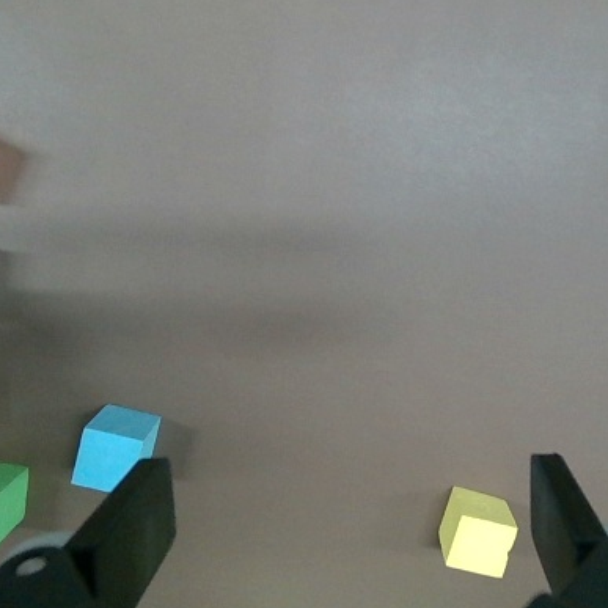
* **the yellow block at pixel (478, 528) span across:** 7.7cm
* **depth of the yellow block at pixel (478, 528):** 62.3cm
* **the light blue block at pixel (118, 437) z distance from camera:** 59.3cm
